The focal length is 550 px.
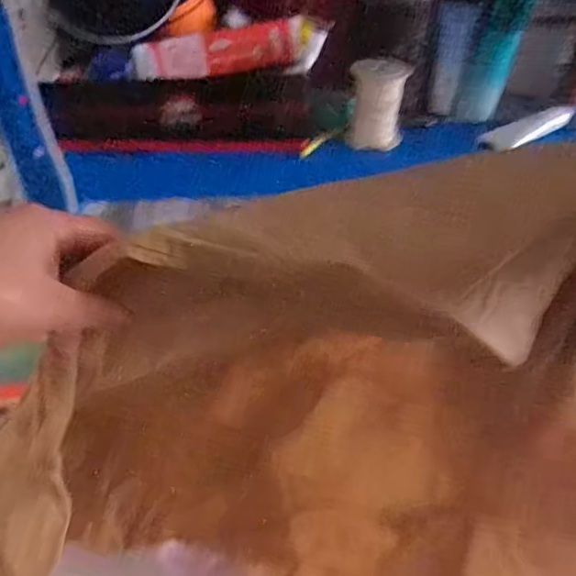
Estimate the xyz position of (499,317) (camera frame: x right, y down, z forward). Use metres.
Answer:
(0.106, 0.015, 0.279)

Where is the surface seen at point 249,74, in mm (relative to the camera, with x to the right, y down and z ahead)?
(-43, -241, 624)

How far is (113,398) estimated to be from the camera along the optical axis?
2.008ft

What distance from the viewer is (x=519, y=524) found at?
432 mm

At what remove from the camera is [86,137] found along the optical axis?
61.2cm

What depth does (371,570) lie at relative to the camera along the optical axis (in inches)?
20.02

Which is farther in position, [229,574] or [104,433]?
[229,574]

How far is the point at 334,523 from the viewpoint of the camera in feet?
1.81

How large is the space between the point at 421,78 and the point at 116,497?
0.62m

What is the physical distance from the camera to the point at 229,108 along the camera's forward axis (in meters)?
0.64

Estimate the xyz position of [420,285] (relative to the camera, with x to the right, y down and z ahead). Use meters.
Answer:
(0.066, -0.001, 0.275)

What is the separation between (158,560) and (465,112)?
1.12 m

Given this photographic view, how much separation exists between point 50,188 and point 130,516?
0.39m

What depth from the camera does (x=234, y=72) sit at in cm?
61.0

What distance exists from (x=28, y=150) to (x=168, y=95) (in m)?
0.16

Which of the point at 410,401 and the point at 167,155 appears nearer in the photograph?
the point at 410,401

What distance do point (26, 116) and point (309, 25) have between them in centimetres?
31.4

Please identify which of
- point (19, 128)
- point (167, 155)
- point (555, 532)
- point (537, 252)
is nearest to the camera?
point (537, 252)

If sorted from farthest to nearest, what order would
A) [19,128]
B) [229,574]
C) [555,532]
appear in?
[229,574] → [19,128] → [555,532]

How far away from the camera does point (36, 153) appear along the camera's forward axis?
0.61m

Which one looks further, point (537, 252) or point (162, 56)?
point (162, 56)

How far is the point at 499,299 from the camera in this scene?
0.27 m

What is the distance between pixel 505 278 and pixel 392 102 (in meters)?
0.43
